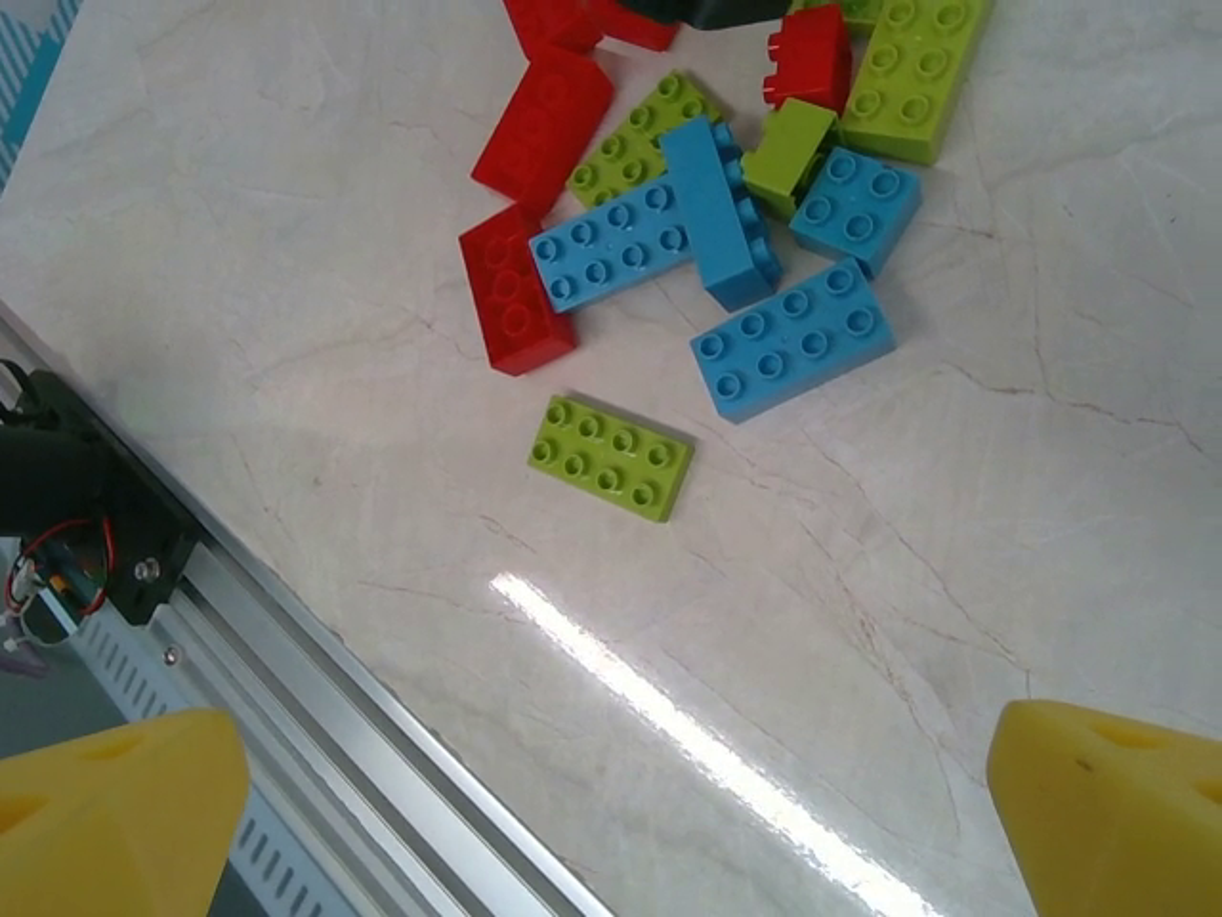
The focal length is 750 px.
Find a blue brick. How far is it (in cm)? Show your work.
Location: (825, 325)
Edges: (707, 385), (876, 301)
Size in pixels = sqrt((876 - 707)^2 + (385 - 301)^2) = 189 px
True size: about 6.2 cm
Depth = focal length * true size / size in pixels = 750 * 6.2 / 189 = 24.6 cm
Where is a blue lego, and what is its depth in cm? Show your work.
Location: (736, 258)
Edges: (686, 224), (753, 201)
Size in pixels = sqrt((753 - 686)^2 + (224 - 201)^2) = 71 px
True size: about 2.4 cm
Depth = focal length * true size / size in pixels = 750 * 2.4 / 71 = 25.4 cm
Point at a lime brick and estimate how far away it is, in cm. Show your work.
Location: (625, 161)
Edges: (585, 205), (699, 90)
Size in pixels = sqrt((699 - 585)^2 + (205 - 90)^2) = 162 px
True size: about 6.3 cm
Depth = focal length * true size / size in pixels = 750 * 6.3 / 162 = 29.2 cm
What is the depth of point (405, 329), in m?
0.36
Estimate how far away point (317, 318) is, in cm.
38.9
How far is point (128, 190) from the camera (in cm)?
47.8
